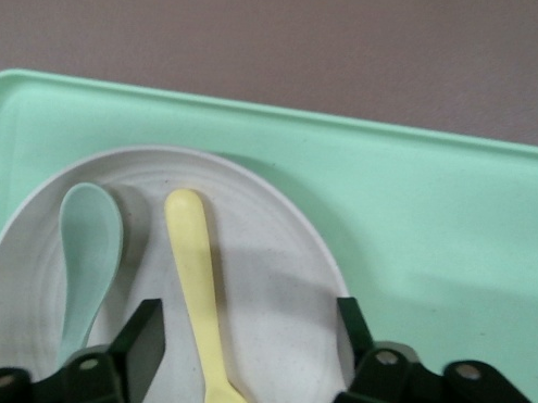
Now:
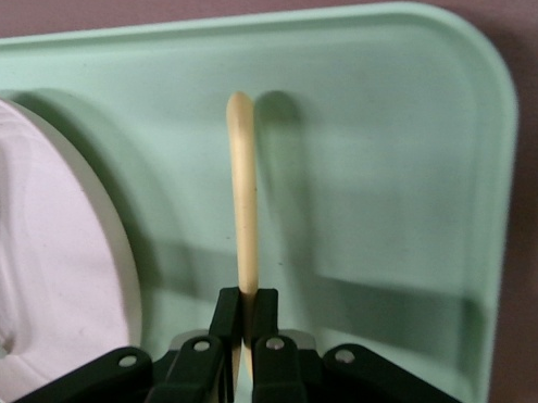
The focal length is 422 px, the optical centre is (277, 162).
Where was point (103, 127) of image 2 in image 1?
[310, 200]
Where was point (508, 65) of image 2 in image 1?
out of view
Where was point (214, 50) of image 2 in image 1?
[456, 157]
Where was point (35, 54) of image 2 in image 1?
[235, 120]
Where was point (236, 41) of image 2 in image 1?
[478, 155]
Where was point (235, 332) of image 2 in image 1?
on the gripper
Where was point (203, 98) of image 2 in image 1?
[436, 192]
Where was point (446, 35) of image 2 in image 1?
out of view
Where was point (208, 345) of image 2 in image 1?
on the gripper
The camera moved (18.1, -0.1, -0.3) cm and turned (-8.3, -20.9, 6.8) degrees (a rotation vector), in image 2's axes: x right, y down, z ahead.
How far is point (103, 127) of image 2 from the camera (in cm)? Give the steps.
Same point in image 1: (310, 200)
Lens distortion: small
Without the rotation = (310, 200) rotated by (8.3, 20.9, -6.8) degrees = (478, 124)
Disparity in x = 478 - 103 = 375 px
Pixels from centre = 478 - 277 = 201 px
Depth = (focal length * move right - pixels from centre * move ahead) / disparity = (422 * 18.1 - 201 * (-0.3)) / 375 = (7638.2 - (-60.3)) / 375 = 7698.5 / 375 = 20.5 cm
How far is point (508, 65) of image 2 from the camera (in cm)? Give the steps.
Same point in image 1: out of view, so can't triangulate
Estimated depth ~ 12.1 cm
